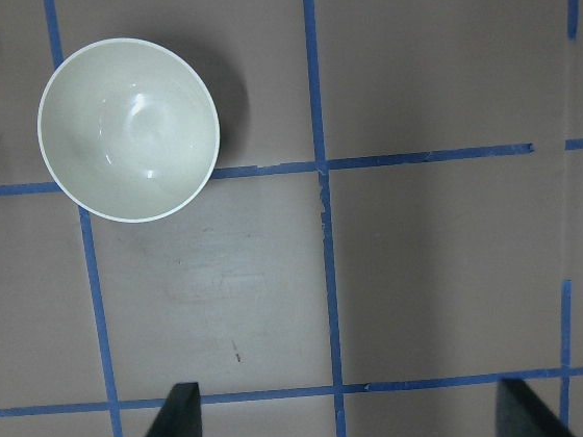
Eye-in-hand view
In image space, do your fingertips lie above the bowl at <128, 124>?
no

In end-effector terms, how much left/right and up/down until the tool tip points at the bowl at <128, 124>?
188 mm left; 112 mm up

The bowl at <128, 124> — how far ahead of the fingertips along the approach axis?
321 mm

